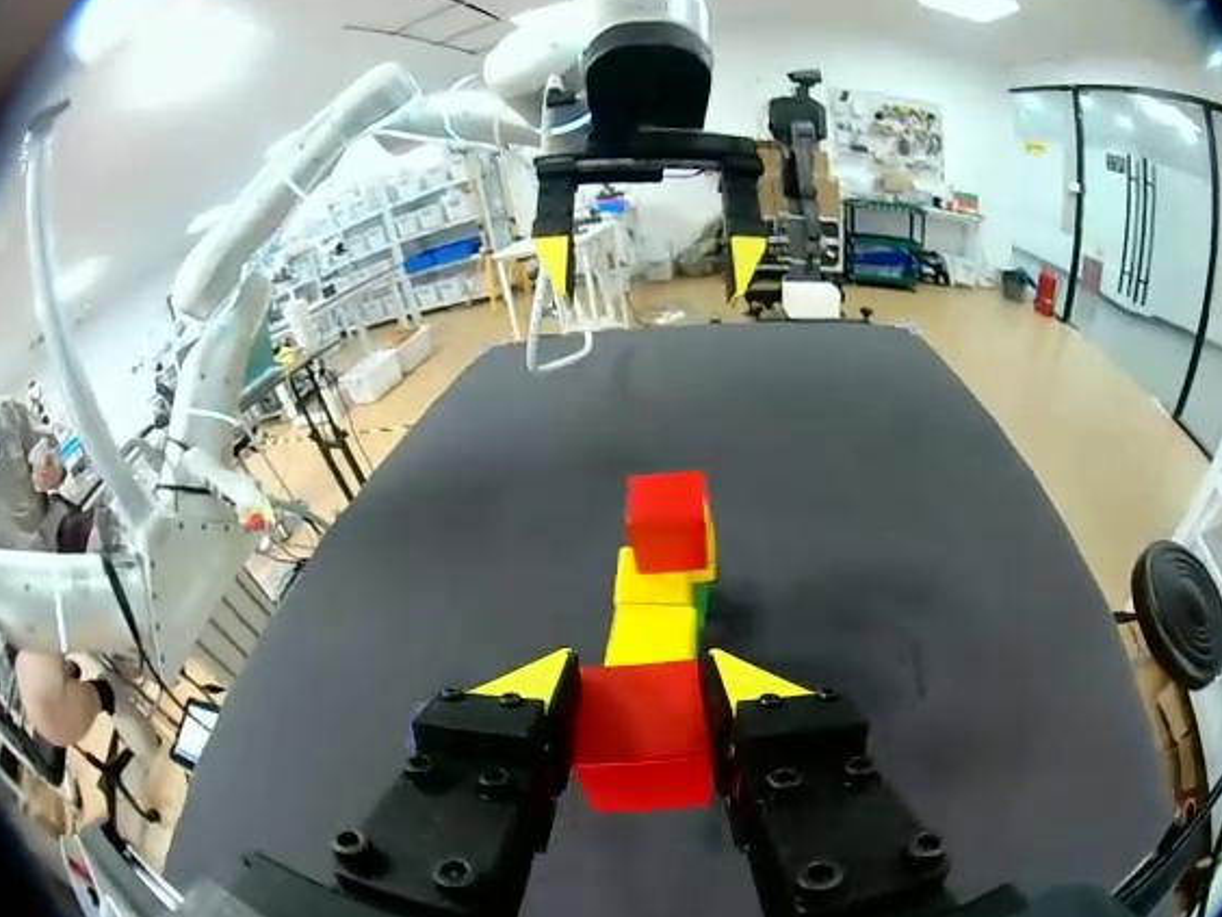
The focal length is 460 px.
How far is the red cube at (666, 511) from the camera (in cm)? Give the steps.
True size: about 3.9 cm
Endpoints: (664, 472), (669, 570)
Apparent size = sqrt((669 - 664)^2 + (570 - 472)^2) = 98 px
Distance from the camera = focal length * true size / apparent size = 460 * 3.9 / 98 = 18.3 cm
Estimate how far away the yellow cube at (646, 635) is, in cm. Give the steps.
True size: about 3.2 cm
Endpoints: (609, 635), (696, 635)
Apparent size = 696 - 609 = 87 px
Distance from the camera = focal length * true size / apparent size = 460 * 3.2 / 87 = 16.9 cm
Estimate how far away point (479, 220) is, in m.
3.570
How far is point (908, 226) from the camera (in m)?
3.162
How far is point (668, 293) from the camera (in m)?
3.403
